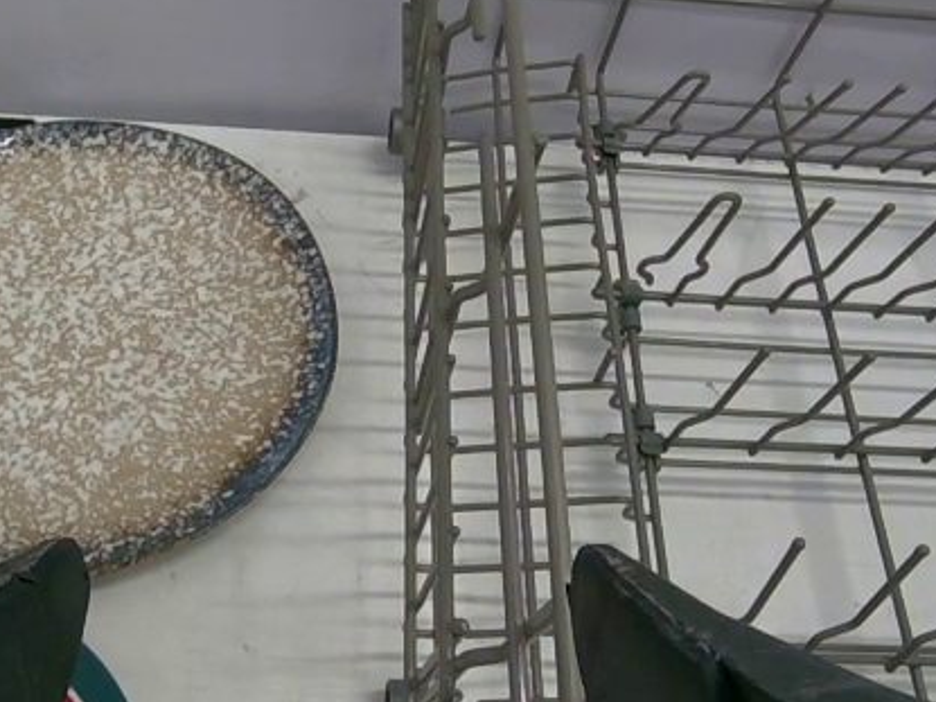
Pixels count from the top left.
The Euclidean distance from the gripper fingertips to the rack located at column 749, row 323 is 418 mm.
In the left-right direction, the speckled plate located at column 68, row 335 is displaced from the claw by 145 mm left.
Counting only the direction the gripper points, the speckled plate located at column 68, row 335 is ahead of the jaw tips by 259 mm.
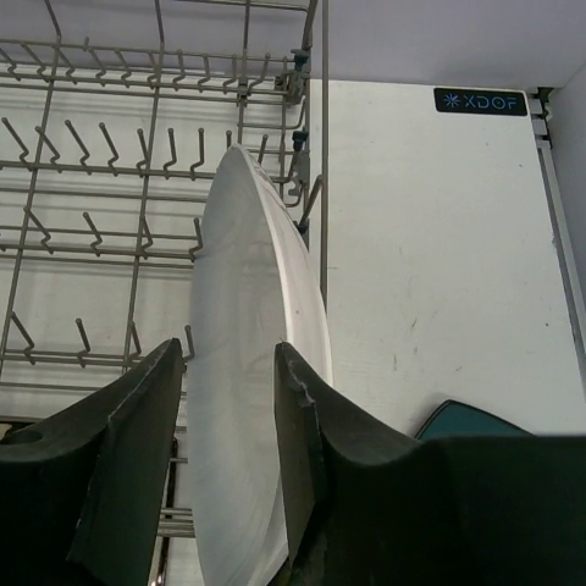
The Euclidean distance from the gripper fingertips to the plate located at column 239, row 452 is 138 mm.
In the left-right direction, the rack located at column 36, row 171 is displaced from the claw by 211 mm left.
Counting only the direction the gripper points, the rack is ahead of the jaw tips by 324 mm.
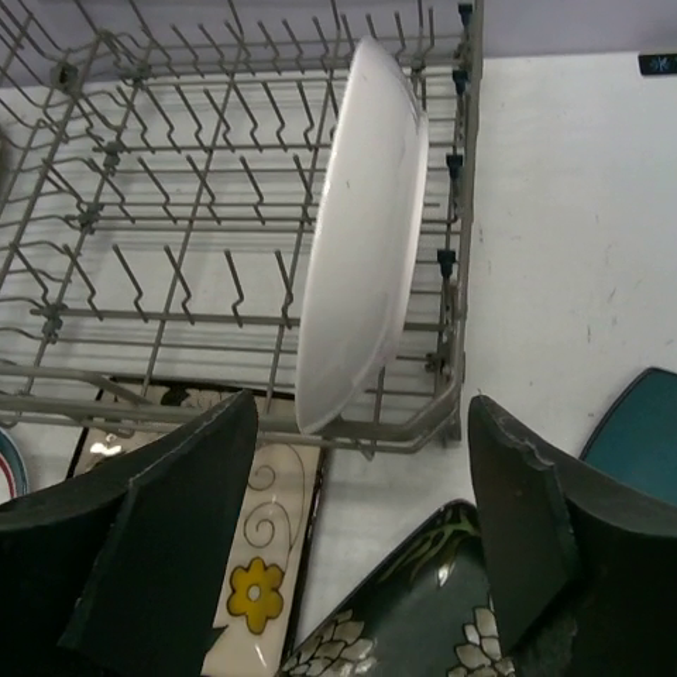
The Euclidean distance from the gripper fingertips to the black floral plate located at column 419, row 617 is 290 mm.
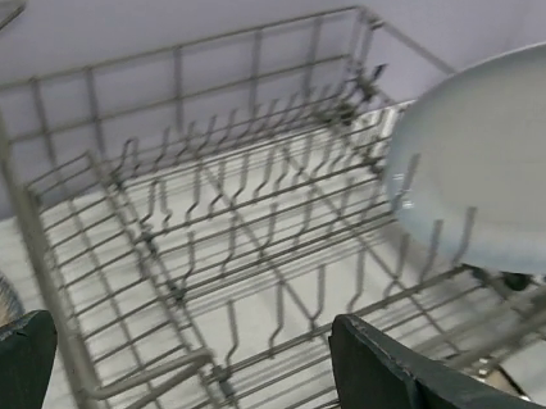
The Euclidean distance from the gripper fingertips to the plate located at column 509, row 154 is 427 mm.
